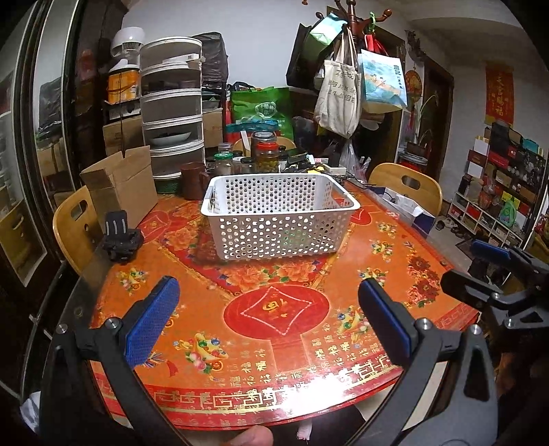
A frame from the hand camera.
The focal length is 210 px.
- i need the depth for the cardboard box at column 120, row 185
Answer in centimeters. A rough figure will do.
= 44
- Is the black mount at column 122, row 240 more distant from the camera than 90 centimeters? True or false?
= false
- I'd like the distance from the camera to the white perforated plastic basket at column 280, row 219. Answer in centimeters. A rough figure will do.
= 37
